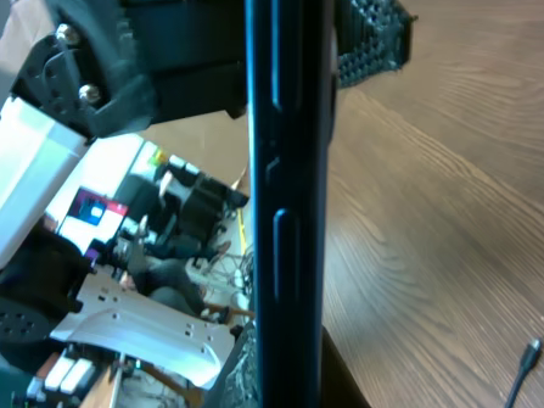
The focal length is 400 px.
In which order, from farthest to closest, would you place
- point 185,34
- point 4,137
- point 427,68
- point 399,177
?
point 427,68, point 399,177, point 4,137, point 185,34

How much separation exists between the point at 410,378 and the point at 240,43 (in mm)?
419

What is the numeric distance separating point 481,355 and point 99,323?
0.388m

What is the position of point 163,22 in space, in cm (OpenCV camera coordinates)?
(-4.6, -7.7, 17.0)

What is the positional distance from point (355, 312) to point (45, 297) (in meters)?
0.393

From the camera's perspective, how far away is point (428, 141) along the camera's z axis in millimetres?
599

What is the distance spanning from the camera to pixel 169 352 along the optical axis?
0.453m

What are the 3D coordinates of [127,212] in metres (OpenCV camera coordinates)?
(-1.004, 0.059, 2.830)

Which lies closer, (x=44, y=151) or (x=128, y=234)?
(x=44, y=151)

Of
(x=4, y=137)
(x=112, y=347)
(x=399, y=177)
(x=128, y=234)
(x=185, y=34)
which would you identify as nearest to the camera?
(x=185, y=34)

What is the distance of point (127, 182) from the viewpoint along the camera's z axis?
3.506m

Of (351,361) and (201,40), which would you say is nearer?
(201,40)

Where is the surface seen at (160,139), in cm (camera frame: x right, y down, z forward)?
(-26.1, -15.2, 94.7)

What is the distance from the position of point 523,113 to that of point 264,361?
528 mm

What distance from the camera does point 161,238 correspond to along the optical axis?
3527mm

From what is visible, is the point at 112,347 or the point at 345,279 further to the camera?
the point at 345,279

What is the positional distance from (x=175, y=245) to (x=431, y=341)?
10.778 ft

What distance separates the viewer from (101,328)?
416 millimetres

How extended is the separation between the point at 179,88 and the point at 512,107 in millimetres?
471

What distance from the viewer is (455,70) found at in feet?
2.032

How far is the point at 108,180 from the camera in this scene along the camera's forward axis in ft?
11.905

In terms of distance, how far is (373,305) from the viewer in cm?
55.2

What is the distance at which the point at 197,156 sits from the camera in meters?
0.965
